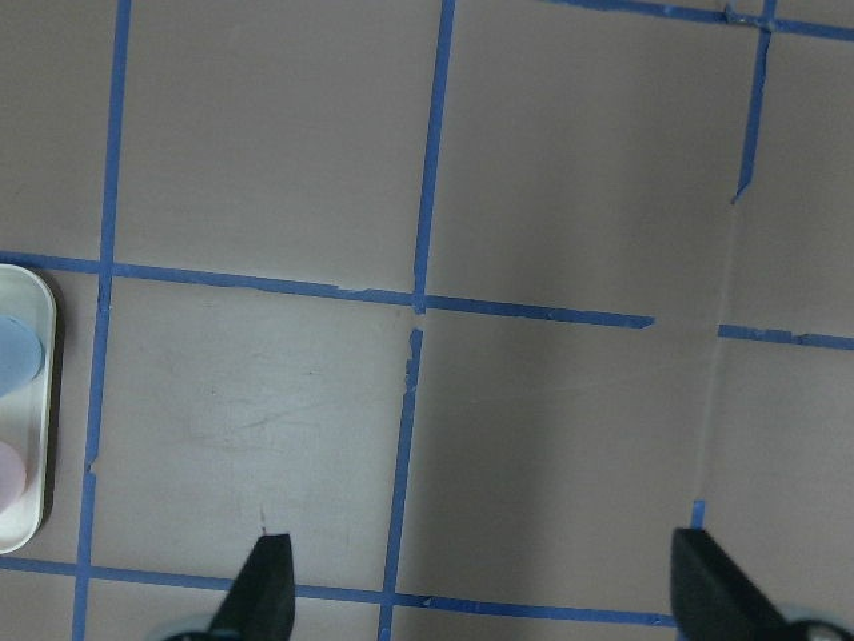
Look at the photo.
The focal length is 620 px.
The gripper's remaining advance to be level with the cup at pixel [22, 354] is 11.4 inches.
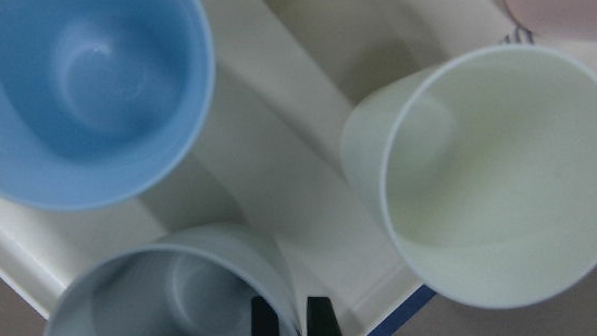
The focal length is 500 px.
The gripper's remaining advance to be level with the tray at pixel [300, 56] is 2.6 inches.
